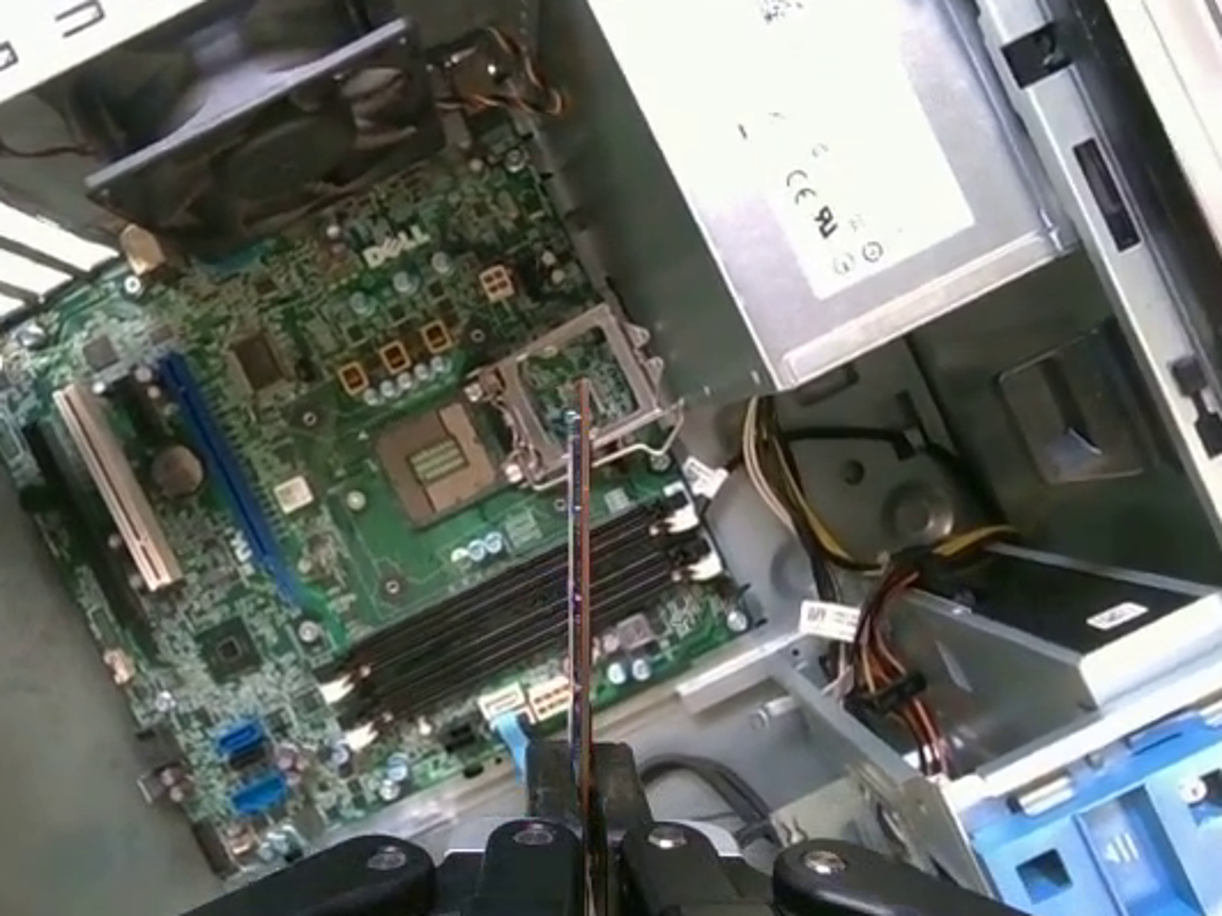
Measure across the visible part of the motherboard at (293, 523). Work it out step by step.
True size ~ 24.8 cm
Opposite edges: (86, 617), (650, 362)
Size in the image = sqrt((650 - 86)**2 + (617 - 362)**2) = 619 px
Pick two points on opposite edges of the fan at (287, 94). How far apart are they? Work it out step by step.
True size ~ 8.9 cm
Opposite edges: (88, 194), (414, 32)
Size in the image = sqrt((414 - 88)**2 + (194 - 32)**2) = 364 px
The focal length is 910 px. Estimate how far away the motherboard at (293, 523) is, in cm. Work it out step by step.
Distance = focal length * true size / size in the image = 910 * 24.8 / 619 = 36.5 cm
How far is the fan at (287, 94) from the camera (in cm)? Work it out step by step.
Distance = focal length * true size / size in the image = 910 * 8.9 / 364 = 22.2 cm
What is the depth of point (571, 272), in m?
0.360
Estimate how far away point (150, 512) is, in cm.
36.3
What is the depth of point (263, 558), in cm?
36.5
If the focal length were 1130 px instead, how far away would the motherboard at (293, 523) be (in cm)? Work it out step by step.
Distance = focal length * true size / size in the image = 1130 * 24.8 / 619 = 45.3 cm
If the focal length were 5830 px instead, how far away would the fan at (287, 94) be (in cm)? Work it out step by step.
Distance = focal length * true size / size in the image = 5830 * 8.9 / 364 = 142.5 cm
